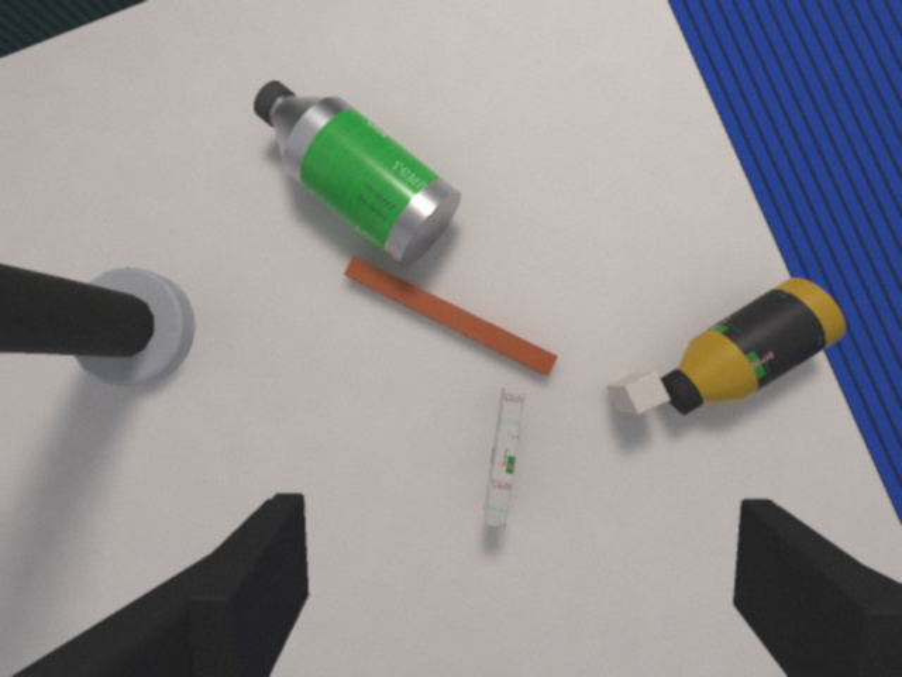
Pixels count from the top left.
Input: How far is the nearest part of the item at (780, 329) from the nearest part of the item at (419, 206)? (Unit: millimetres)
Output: 191
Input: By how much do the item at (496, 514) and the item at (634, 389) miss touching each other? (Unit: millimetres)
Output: 65
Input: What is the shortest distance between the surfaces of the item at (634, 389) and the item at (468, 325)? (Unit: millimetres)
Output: 43
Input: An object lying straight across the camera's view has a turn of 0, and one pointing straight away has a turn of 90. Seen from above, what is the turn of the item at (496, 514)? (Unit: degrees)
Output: 81
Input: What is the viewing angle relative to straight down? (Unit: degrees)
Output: 5
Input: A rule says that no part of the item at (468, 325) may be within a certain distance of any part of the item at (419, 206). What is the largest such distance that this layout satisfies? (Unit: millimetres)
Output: 10
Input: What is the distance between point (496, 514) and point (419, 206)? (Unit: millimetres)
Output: 209
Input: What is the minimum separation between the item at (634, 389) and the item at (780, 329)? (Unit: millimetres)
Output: 7
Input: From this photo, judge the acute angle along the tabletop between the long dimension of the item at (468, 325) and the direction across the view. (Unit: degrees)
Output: 27
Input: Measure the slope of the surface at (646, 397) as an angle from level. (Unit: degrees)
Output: 0
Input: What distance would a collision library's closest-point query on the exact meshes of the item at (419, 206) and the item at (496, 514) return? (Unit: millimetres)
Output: 113
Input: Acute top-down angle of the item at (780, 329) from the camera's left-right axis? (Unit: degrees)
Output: 32
